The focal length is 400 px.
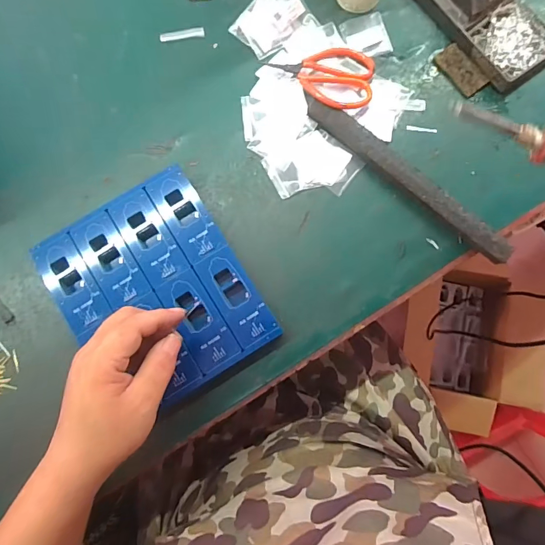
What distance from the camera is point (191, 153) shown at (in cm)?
41.3

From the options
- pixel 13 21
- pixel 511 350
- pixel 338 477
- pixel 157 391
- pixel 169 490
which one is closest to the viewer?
pixel 157 391

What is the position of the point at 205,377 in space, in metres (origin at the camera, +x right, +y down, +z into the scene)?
(-0.060, 0.095, 0.366)

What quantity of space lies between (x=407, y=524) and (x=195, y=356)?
210mm

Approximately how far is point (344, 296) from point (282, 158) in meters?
0.151

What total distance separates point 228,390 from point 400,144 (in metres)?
0.297

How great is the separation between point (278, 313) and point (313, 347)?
4.6cm

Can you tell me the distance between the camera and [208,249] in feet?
1.247

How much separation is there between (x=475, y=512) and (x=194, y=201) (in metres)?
0.338

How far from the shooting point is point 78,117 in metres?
0.417

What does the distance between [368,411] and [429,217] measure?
249 mm

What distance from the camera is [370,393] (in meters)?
0.499

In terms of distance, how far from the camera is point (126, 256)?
1.255 ft

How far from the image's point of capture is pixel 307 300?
0.395 m

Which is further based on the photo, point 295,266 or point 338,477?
point 295,266

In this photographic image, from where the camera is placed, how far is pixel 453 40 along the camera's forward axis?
42.5 centimetres

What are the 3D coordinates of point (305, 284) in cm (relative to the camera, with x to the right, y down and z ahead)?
(3.3, 1.1, 39.8)

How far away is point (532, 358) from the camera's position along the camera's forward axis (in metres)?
0.896

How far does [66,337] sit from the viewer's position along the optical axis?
0.379m

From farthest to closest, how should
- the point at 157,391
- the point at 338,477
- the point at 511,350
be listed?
the point at 511,350, the point at 338,477, the point at 157,391

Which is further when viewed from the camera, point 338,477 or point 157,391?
point 338,477

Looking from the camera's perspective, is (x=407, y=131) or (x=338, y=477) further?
(x=407, y=131)

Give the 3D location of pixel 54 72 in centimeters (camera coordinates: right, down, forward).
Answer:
(-22.7, -20.8, 42.2)
